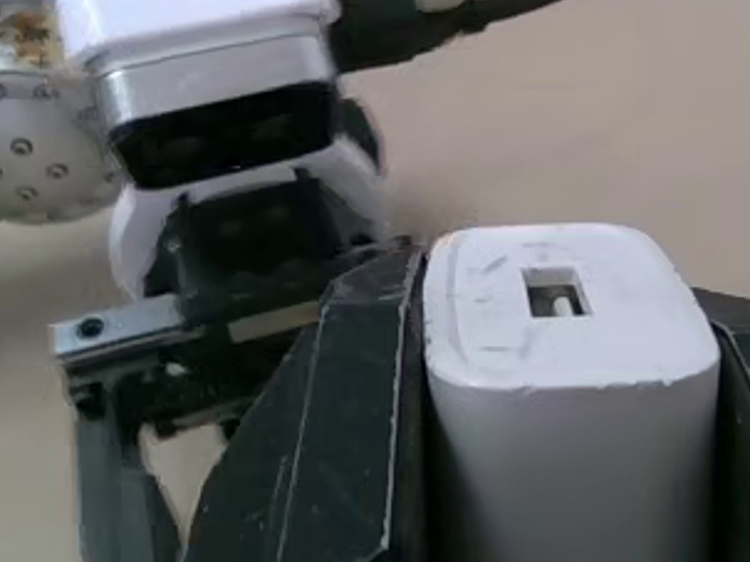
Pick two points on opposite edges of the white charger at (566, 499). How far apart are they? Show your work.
Actual size: about 2.0 cm
Opposite edges: (441, 501), (709, 497)
Size in pixels = sqrt((709 - 441)^2 + (501 - 497)^2) = 268 px
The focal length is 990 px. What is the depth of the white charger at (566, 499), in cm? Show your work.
Distance from the camera = focal length * actual size / size in pixels = 990 * 2.0 / 268 = 7.4 cm
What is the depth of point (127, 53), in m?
0.173
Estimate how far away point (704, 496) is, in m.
0.073
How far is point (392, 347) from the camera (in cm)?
7.4
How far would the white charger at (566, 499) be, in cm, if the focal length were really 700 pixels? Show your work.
Distance from the camera = focal length * actual size / size in pixels = 700 * 2.0 / 268 = 5.2 cm
